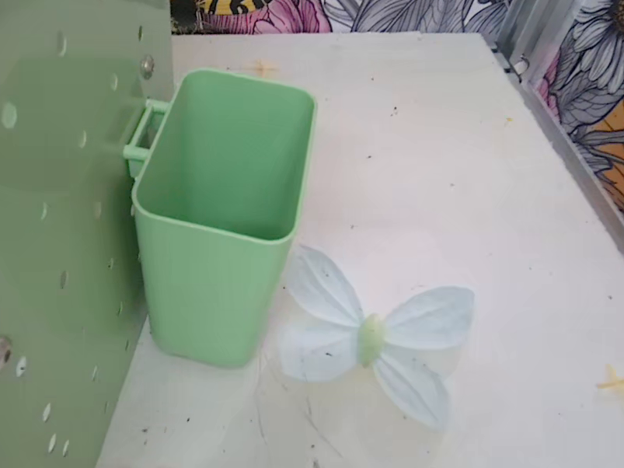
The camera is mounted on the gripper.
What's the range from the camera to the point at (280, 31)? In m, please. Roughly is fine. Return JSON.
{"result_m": 0.51}
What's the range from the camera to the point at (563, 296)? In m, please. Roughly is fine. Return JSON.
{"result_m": 0.34}
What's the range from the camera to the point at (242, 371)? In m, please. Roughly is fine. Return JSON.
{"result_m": 0.27}
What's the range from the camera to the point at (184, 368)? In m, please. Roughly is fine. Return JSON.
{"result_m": 0.26}
